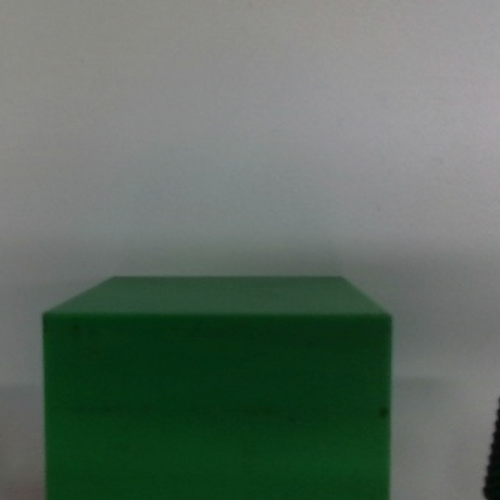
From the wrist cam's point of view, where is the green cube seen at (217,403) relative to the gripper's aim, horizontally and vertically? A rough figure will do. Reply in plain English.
Move the gripper 0cm to the left and 2cm up.

